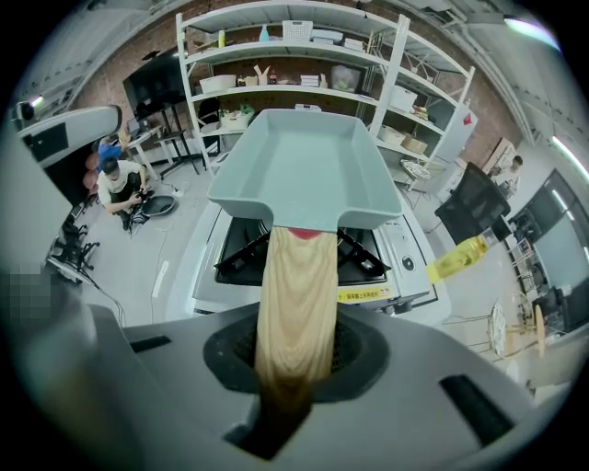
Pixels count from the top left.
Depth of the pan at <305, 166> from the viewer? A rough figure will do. 0.16 m
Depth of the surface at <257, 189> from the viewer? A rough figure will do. 0.14 m
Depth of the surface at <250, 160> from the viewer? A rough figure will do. 0.15 m
